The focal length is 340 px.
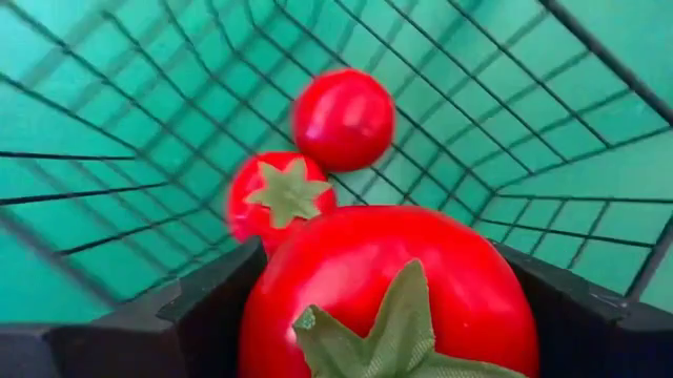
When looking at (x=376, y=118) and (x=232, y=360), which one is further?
(x=376, y=118)

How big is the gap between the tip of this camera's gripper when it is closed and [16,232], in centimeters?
12.4

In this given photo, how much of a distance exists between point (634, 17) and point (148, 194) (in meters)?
0.468

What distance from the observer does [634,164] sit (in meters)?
0.309

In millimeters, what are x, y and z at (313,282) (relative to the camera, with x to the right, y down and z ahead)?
(-5, 19, 70)

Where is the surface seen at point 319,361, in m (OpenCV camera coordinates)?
(-0.004, 0.031, 0.063)

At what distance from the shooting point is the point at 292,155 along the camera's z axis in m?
0.205

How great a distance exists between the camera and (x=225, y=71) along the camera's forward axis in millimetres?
256

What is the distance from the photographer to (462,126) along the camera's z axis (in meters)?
0.279

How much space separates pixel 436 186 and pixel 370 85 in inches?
4.20

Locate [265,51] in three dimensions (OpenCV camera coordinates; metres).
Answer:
(-0.057, -0.109, 0.263)

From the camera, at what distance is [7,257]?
22.1cm

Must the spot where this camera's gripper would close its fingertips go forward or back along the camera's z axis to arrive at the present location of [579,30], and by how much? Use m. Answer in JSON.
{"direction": "forward", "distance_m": 0.054}

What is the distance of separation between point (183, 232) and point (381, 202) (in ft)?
0.485

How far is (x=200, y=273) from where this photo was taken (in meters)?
0.079

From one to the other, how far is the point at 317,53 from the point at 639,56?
315 mm

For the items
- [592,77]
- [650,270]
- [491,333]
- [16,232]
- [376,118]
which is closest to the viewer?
[491,333]

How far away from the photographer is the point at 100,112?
23.7 cm

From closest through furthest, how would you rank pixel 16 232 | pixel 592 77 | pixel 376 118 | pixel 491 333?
1. pixel 491 333
2. pixel 16 232
3. pixel 376 118
4. pixel 592 77

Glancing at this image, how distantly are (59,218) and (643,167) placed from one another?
47.8 centimetres

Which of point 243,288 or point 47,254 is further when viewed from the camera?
point 47,254

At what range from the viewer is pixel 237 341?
8.1cm

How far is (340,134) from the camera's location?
0.211 meters

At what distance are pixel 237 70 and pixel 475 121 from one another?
0.619ft

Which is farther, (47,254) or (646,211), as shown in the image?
(646,211)

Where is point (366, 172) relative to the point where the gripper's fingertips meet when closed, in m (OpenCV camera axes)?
(0.011, -0.035, 0.159)

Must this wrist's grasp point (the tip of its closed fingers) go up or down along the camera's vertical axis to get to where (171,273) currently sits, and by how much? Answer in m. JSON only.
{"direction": "down", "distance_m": 0.037}
